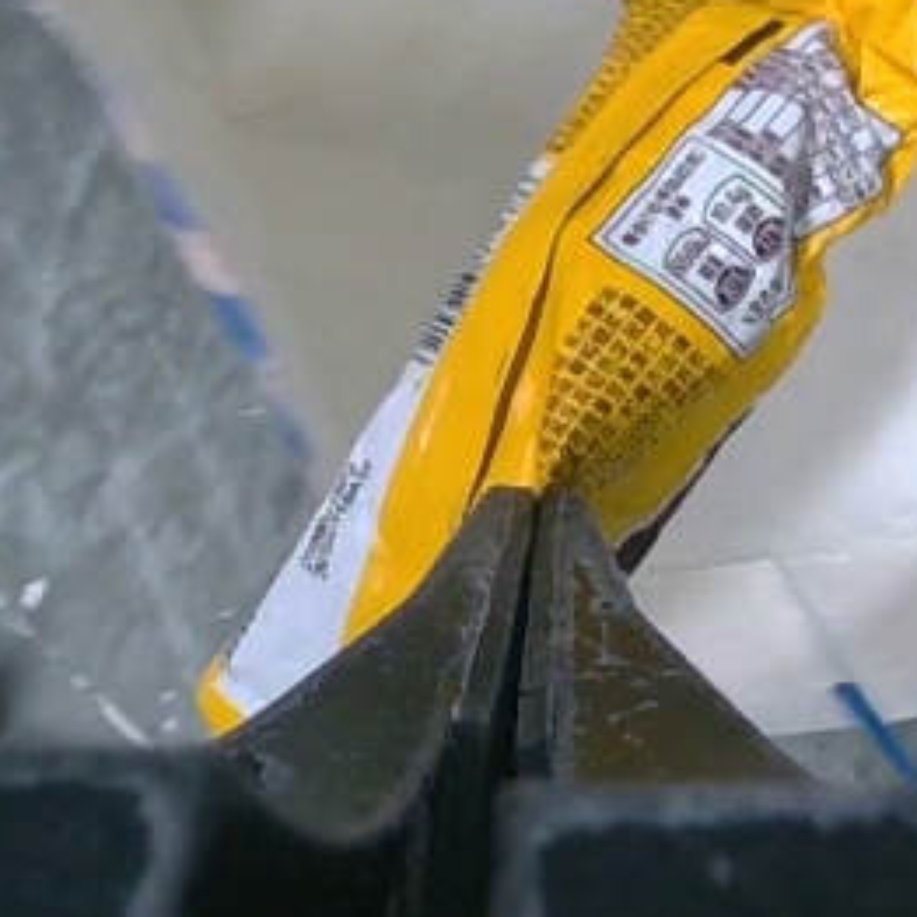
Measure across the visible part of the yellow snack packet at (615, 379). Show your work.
Physical size ~ 3.5 cm
Edges: (456, 289), (721, 440)
Size in the image = sqrt((721 - 456)**2 + (440 - 289)**2) = 305 px
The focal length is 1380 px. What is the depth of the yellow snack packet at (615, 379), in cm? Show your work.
Distance from the camera = focal length * physical size / size in the image = 1380 * 3.5 / 305 = 15.8 cm
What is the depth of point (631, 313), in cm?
14.7
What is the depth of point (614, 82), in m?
0.164
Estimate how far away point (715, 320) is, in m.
0.149
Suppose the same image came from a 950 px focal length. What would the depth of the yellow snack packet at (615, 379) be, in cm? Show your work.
Distance from the camera = focal length * physical size / size in the image = 950 * 3.5 / 305 = 10.9 cm
